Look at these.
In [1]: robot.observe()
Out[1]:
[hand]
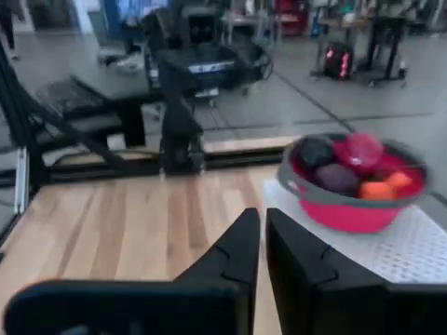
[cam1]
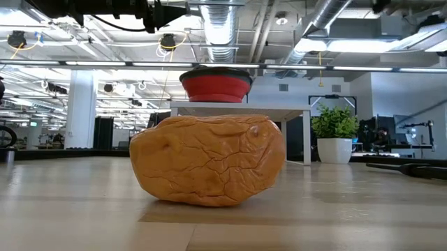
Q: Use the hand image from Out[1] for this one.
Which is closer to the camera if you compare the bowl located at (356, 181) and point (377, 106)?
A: bowl located at (356, 181)
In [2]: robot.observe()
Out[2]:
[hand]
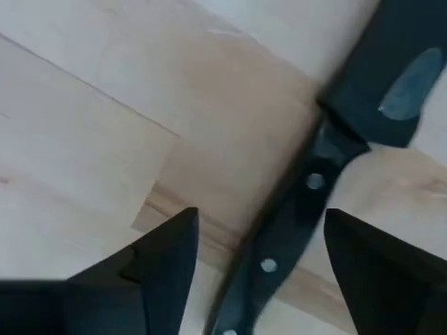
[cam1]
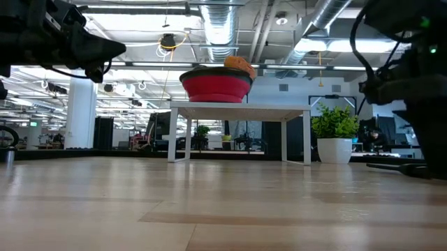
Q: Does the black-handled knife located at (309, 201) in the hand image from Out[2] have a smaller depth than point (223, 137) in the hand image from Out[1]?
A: yes
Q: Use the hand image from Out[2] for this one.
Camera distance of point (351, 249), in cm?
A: 8.4
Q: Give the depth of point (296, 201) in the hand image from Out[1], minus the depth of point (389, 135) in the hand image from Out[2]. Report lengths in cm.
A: 36.5
